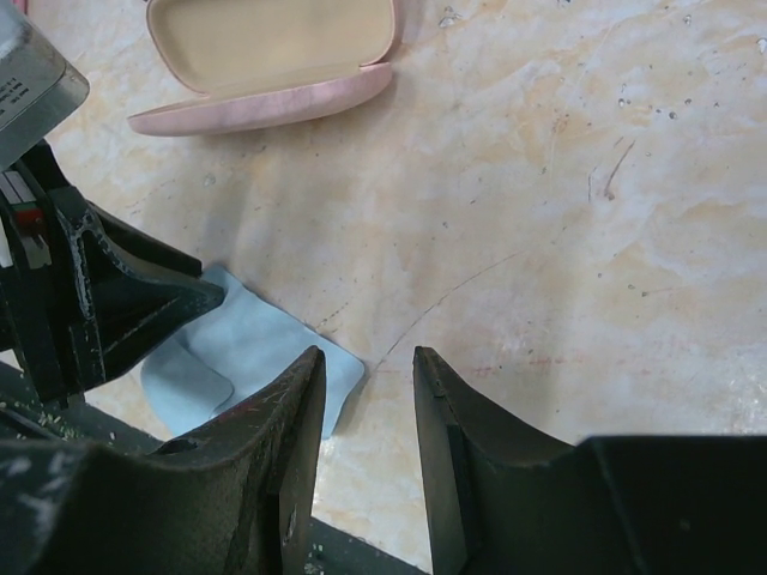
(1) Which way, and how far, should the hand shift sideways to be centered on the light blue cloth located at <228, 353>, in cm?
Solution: Should be 8.6cm to the left.
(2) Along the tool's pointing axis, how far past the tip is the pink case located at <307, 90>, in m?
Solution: Around 0.123m forward.
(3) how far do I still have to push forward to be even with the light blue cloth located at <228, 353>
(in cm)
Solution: Roughly 6.6cm ahead of the tips.
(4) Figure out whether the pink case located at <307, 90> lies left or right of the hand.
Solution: Left, I think.
